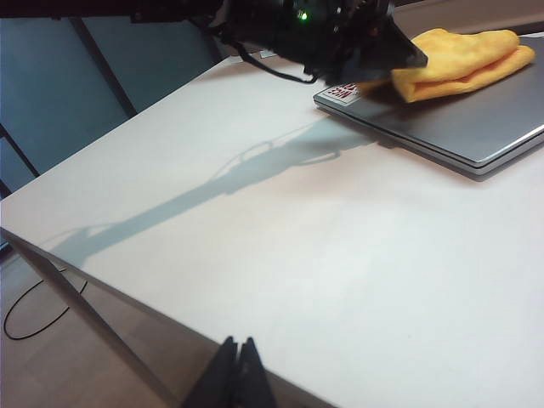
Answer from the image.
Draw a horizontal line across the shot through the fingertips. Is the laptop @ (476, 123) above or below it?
Above.
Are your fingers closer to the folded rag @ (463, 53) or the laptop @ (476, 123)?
The laptop.
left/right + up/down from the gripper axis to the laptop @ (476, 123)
Right by 7.3 inches; down by 1.7 inches.
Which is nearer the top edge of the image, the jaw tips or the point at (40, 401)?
The jaw tips.
